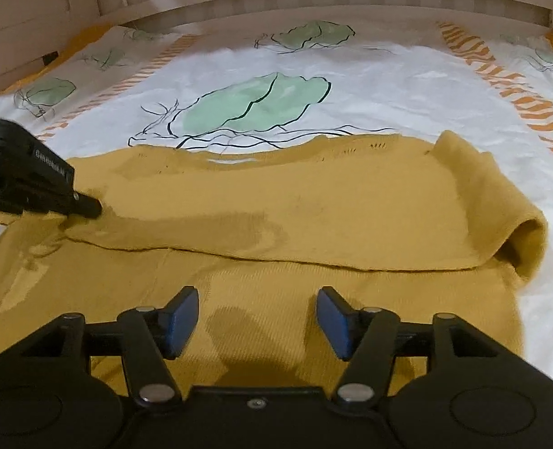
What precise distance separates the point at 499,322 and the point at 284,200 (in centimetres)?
15.3

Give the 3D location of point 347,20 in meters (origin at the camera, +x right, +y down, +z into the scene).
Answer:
(0.223, -0.619, 0.878)

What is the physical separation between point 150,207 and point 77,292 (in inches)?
3.62

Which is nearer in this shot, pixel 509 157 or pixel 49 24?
pixel 509 157

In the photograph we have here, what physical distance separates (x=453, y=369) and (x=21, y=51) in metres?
1.346

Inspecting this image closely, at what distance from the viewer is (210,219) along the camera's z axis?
22.4cm

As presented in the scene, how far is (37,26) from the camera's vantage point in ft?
2.764

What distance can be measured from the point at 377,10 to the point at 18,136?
109.0 cm

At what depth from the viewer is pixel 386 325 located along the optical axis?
0.282ft

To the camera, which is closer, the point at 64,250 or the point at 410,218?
the point at 410,218

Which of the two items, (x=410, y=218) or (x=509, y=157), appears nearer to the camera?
(x=410, y=218)

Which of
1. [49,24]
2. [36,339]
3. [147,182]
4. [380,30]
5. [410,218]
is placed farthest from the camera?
[49,24]

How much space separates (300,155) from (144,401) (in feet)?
0.809

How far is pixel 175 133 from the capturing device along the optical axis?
1.387ft

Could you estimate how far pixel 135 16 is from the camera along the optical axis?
41.69 inches

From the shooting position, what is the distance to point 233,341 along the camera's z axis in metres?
0.144

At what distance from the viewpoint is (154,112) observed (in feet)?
1.675

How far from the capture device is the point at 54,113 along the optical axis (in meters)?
0.644

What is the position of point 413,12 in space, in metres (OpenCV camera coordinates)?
(0.445, -0.667, 0.853)

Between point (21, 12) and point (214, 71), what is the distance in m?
0.888

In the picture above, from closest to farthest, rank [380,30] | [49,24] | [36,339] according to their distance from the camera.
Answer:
1. [36,339]
2. [380,30]
3. [49,24]

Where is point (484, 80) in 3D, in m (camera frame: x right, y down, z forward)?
(0.347, -0.234, 0.443)

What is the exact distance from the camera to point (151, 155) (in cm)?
34.3
